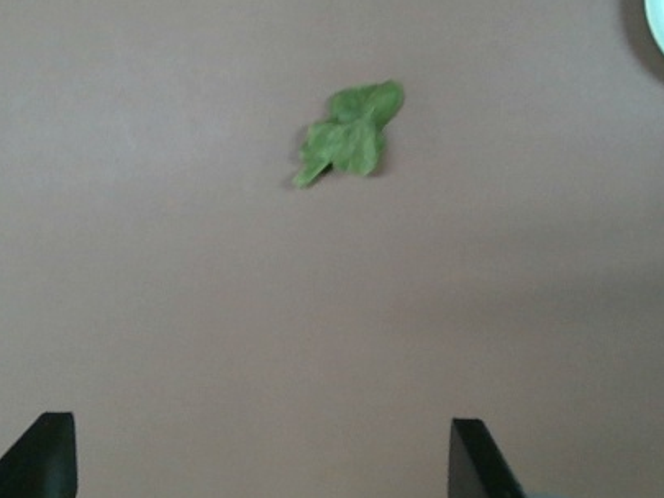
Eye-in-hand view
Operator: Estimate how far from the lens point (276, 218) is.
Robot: 0.676m
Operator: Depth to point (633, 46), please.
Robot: 0.652m
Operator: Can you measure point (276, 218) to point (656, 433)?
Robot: 0.471m
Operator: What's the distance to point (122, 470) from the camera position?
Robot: 0.716m
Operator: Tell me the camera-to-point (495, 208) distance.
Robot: 0.675m
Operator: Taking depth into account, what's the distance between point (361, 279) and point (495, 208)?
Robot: 0.160m
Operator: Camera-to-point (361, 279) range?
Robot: 0.686m
